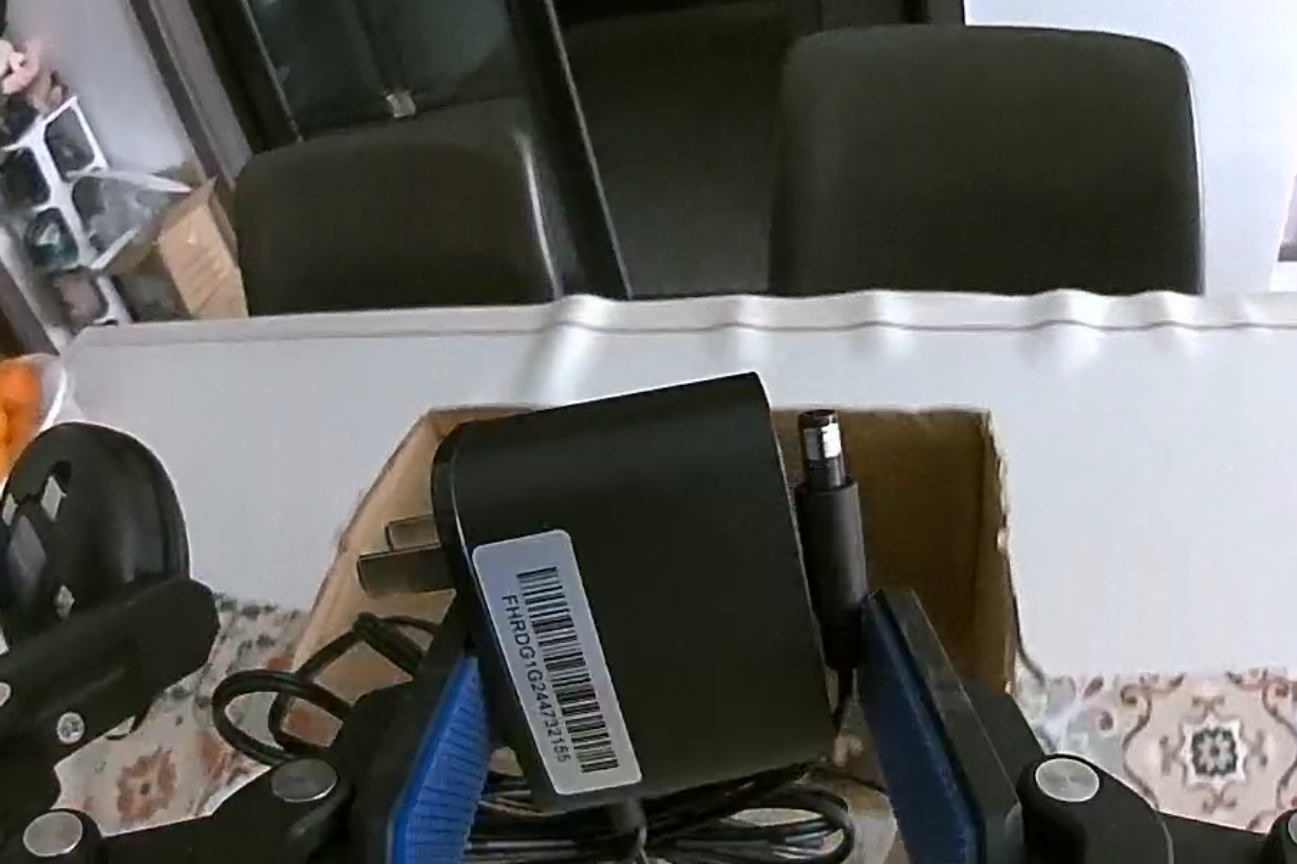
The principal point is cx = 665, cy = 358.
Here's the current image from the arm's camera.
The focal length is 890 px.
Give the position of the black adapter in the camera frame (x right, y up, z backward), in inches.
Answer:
(-0.3, -0.8, -4.0)
